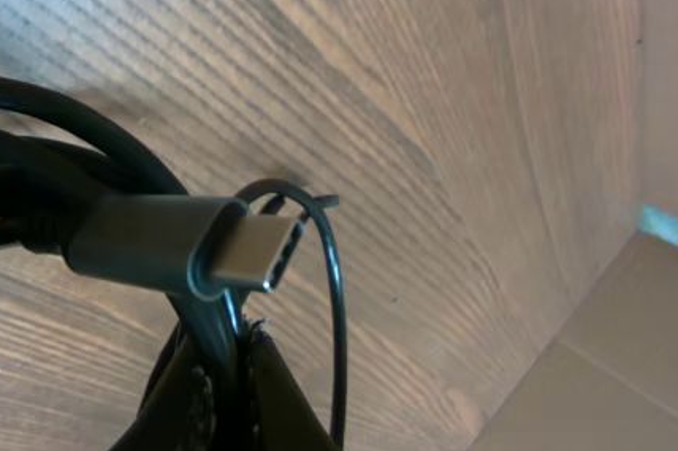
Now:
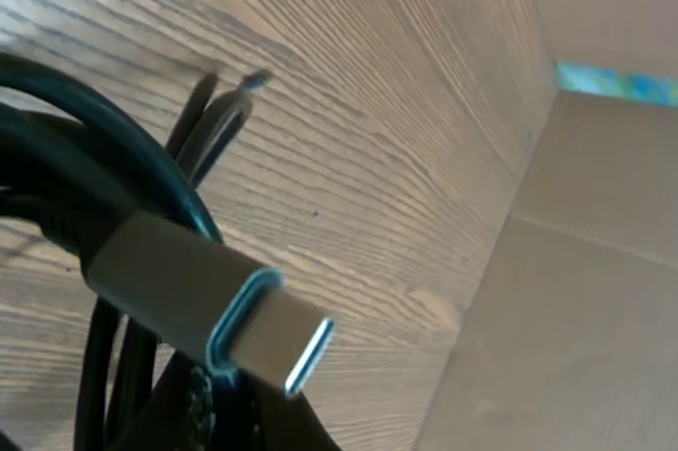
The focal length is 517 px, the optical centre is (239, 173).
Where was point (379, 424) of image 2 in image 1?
out of view
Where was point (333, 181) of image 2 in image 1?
[418, 273]
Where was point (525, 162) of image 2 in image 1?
[585, 291]
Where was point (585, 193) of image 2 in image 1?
[640, 341]
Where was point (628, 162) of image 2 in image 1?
out of view
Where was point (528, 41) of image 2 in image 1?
[623, 181]
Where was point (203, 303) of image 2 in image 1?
on the gripper
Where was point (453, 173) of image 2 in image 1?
[519, 288]
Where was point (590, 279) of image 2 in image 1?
[624, 428]
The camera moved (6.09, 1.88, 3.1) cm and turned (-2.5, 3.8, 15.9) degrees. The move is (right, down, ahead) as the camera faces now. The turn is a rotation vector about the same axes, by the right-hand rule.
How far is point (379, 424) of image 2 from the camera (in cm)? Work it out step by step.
In image 1: out of view, so can't triangulate
Depth: about 63.8 cm
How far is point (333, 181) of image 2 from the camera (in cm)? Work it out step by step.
In image 1: (418, 273)
Lens distortion: small
Corrected for the turn = (418, 273) rotated by (2.5, -3.8, -15.9) degrees = (397, 202)
Disparity in x = 397 - 333 = 64 px
Pixels from centre = 397 - 239 = 158 px
Depth = (focal length * move right - pixels from centre * move ahead) / disparity = (517 * 6.09 - 158 * 3.1) / 64 = (3148.53 - 489.8) / 64 = 2658.73 / 64 = 41.5 cm
